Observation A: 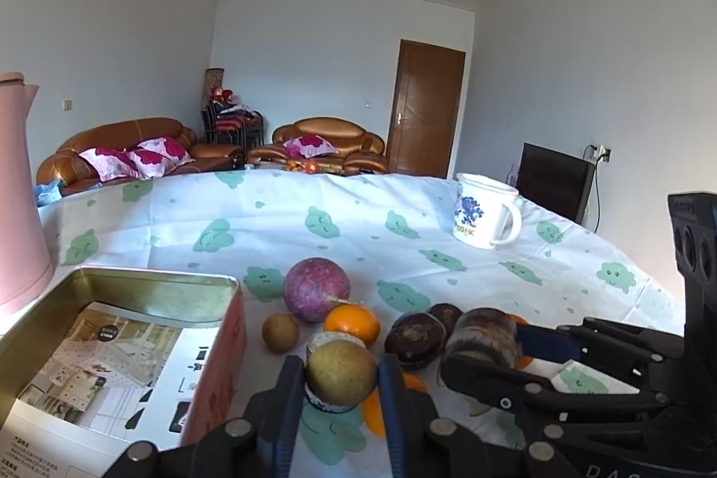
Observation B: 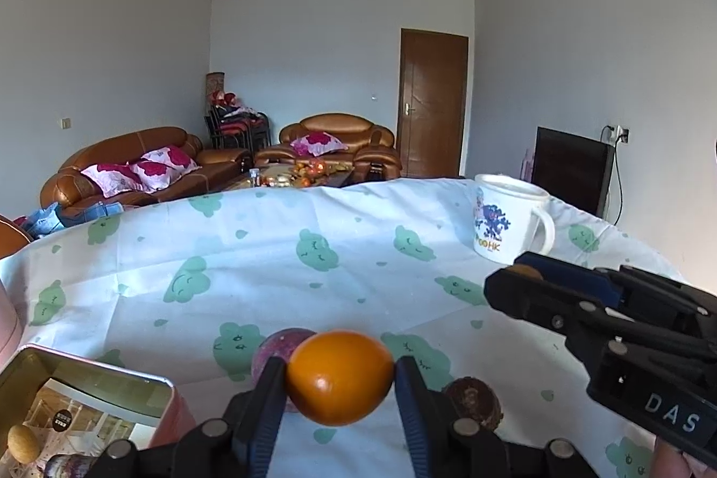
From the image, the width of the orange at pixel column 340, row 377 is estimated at 4cm.
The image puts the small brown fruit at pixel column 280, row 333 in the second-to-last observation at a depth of 22cm.
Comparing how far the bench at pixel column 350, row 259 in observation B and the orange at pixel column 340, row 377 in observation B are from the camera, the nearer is the orange.
